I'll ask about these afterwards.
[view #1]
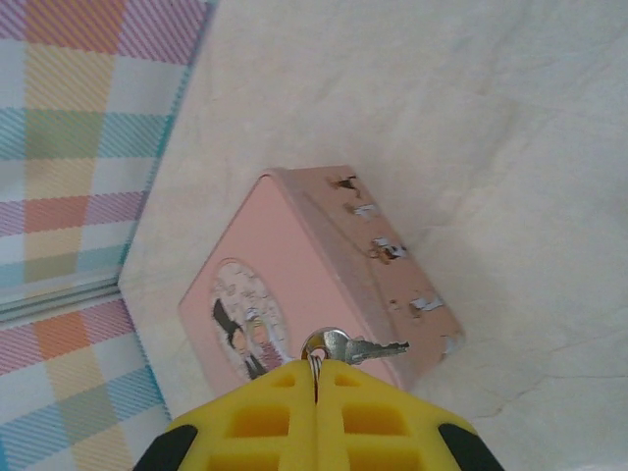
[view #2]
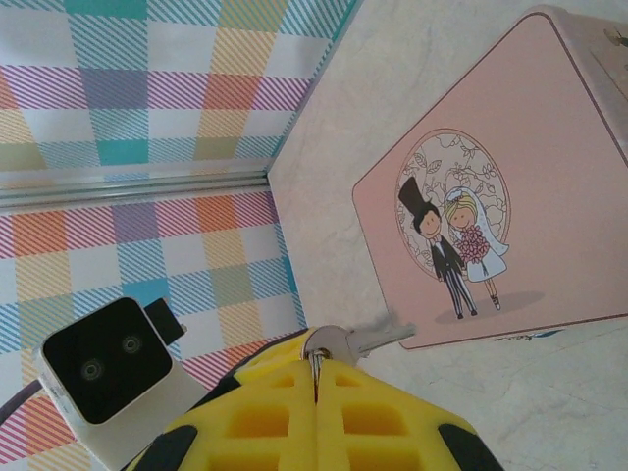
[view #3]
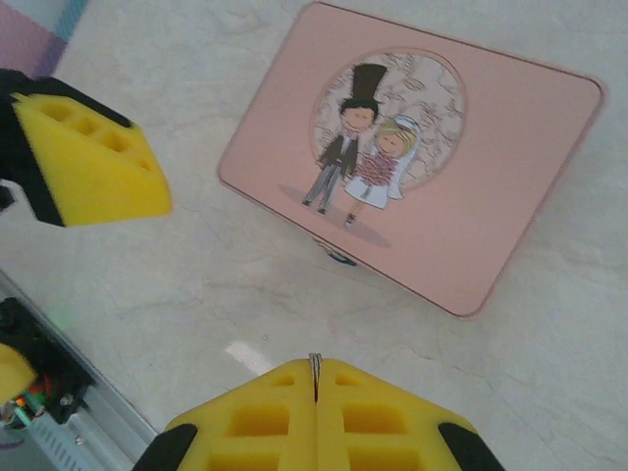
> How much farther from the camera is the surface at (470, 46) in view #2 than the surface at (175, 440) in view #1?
29.7 cm
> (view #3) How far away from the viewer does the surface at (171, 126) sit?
48.2 cm
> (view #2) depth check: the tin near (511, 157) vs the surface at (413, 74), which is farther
The surface at (413, 74)
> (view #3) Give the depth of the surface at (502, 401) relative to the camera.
30.9 cm
